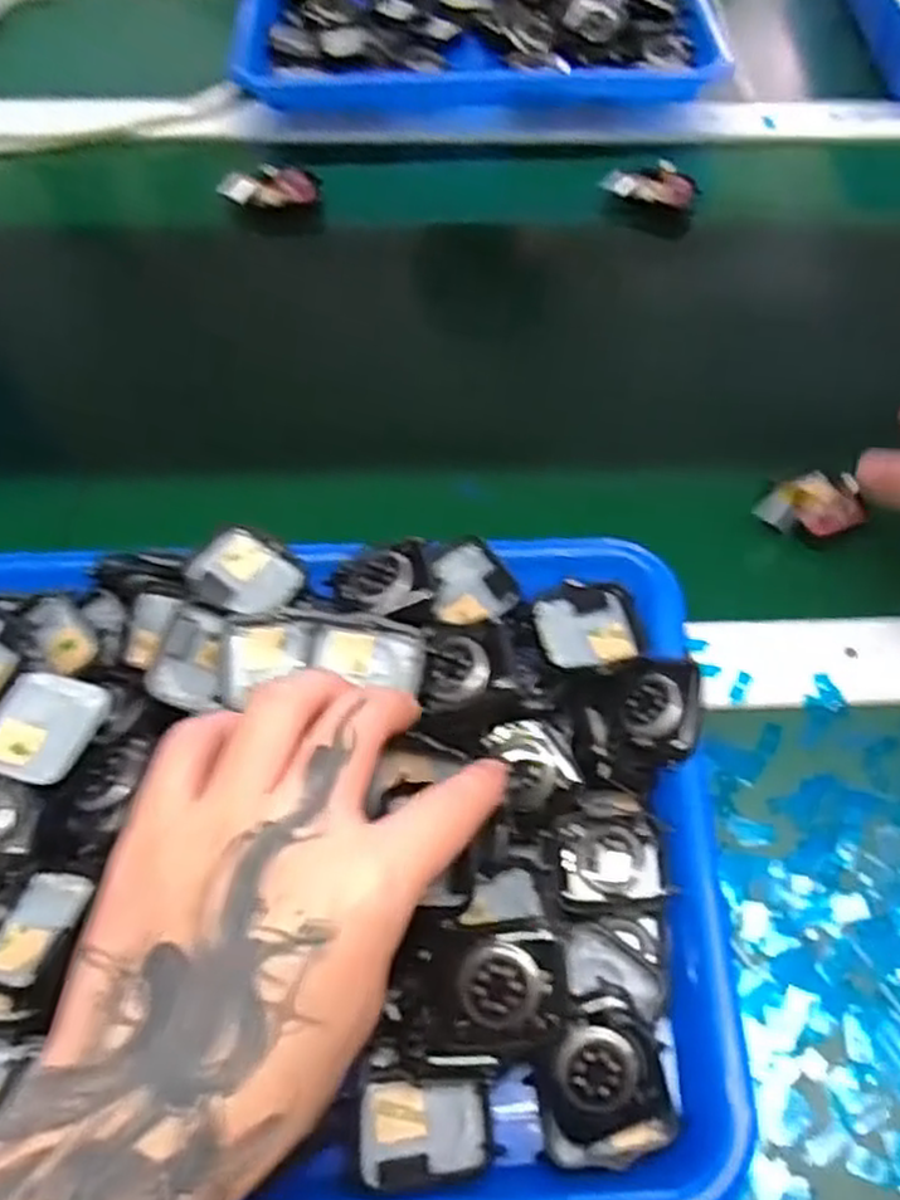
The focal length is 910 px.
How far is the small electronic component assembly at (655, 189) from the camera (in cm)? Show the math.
Endpoints: (605, 178), (697, 195)
True size: about 6.0 cm
Size in the image = sqrt((697 - 605)^2 + (195 - 178)^2) = 94 px
Depth = focal length * true size / size in the image = 910 * 6.0 / 94 = 58.1 cm
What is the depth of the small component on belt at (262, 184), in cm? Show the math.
Endpoints: (217, 185), (321, 191)
True size: about 6.5 cm
Size in the image = sqrt((321 - 217)^2 + (191 - 185)^2) = 104 px
Depth = focal length * true size / size in the image = 910 * 6.5 / 104 = 56.9 cm
